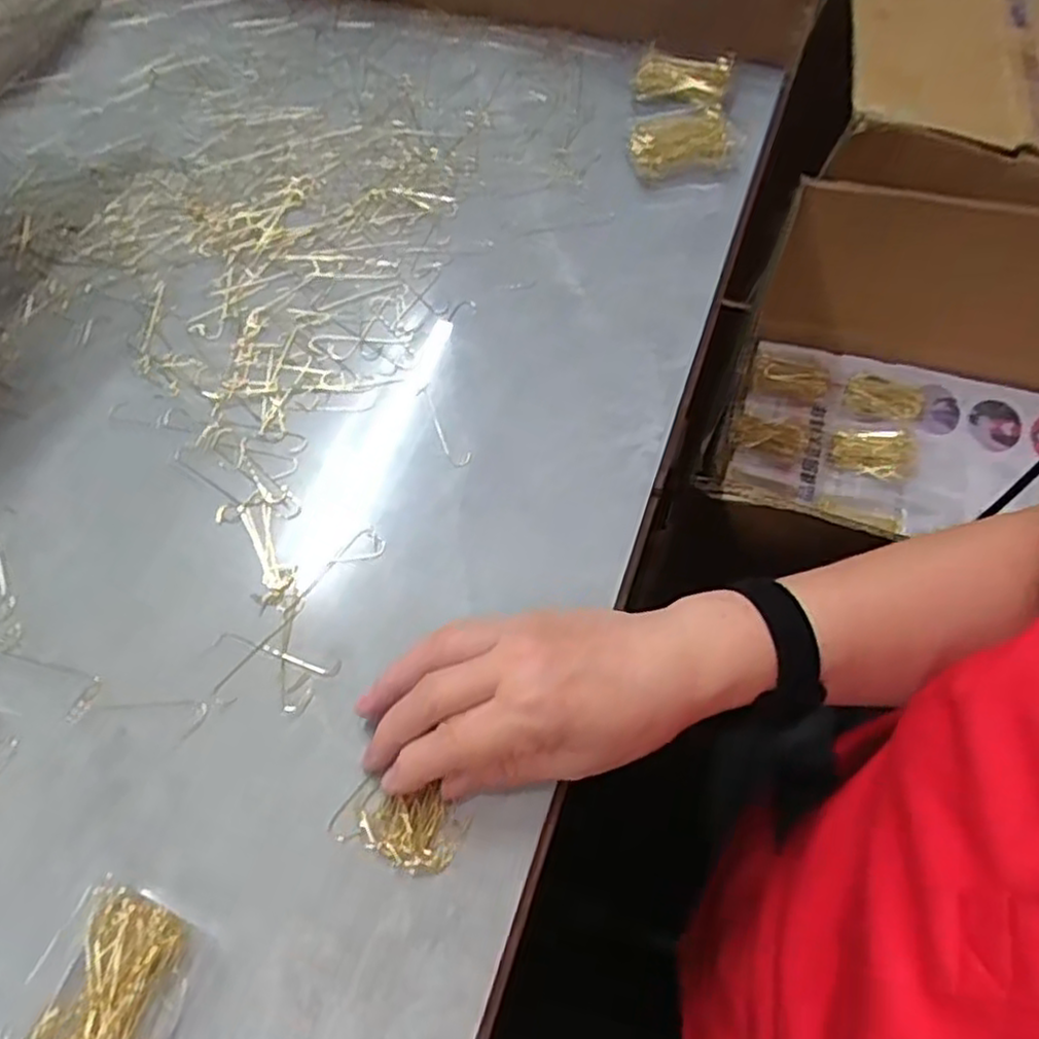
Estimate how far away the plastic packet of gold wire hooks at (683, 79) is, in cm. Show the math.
Endpoints: (634, 74), (729, 86)
Physical span: about 7.0 cm
Apparent span = sqrt((729 - 634)^2 + (86 - 74)^2) = 96 px
Focal length: about 750 px
Depth = focal length * physical span / apparent span = 750 * 7.0 / 96 = 54.7 cm
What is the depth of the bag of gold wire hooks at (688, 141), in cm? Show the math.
Endpoints: (628, 153), (735, 134)
Physical span: about 7.7 cm
Apparent span = sqrt((735 - 628)^2 + (153 - 134)^2) = 109 px
Depth = focal length * physical span / apparent span = 750 * 7.7 / 109 = 53.0 cm
